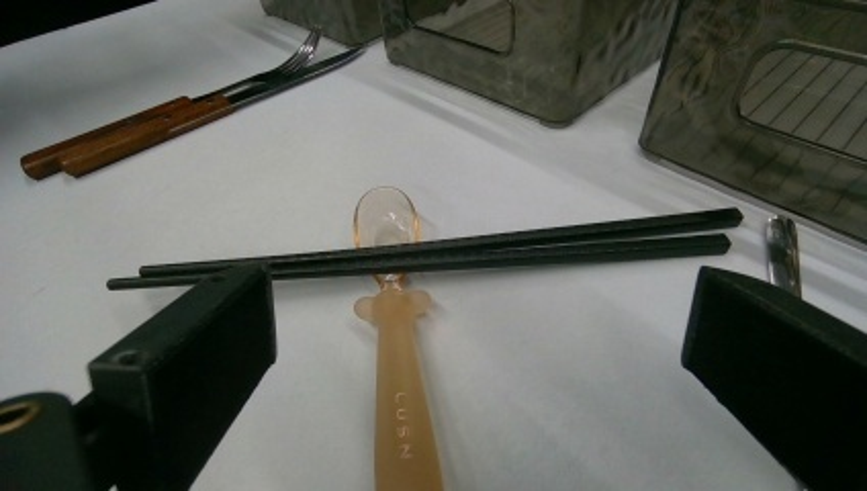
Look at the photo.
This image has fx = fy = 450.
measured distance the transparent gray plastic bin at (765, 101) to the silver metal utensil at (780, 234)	51 mm.
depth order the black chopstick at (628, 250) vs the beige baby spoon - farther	The black chopstick.
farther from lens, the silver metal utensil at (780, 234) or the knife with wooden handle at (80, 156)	The knife with wooden handle.
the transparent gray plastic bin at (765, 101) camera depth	165 mm.
